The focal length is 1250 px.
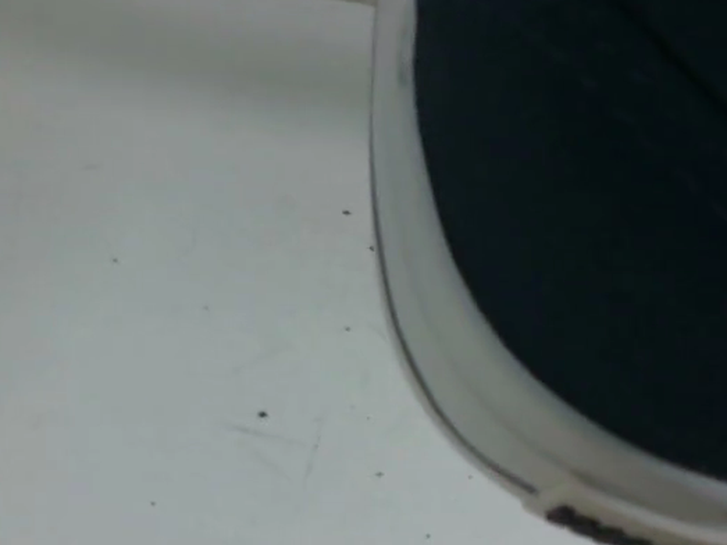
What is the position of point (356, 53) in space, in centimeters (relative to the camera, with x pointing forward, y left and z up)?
(23.9, 0.1, 4.1)

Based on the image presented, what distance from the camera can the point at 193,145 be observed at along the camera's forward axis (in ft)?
0.740

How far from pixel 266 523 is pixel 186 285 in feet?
0.142

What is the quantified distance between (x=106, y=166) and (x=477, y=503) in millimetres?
88

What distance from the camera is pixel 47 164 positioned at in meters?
0.218

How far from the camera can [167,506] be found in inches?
8.08

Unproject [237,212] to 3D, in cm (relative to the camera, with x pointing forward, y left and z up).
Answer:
(22.4, 2.3, 1.1)

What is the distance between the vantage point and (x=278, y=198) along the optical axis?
0.743 feet

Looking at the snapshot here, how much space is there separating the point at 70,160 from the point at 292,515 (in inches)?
2.87

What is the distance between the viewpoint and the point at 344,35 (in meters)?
0.239

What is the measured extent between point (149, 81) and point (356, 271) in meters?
0.051

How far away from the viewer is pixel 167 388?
0.693 ft

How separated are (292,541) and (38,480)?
43 millimetres

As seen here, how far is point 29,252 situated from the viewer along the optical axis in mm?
213

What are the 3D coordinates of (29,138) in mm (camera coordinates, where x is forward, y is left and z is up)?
(219, 58, 23)

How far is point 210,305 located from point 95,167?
32mm

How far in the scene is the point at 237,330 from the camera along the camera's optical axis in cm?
21.7

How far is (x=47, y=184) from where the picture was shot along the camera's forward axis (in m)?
0.217
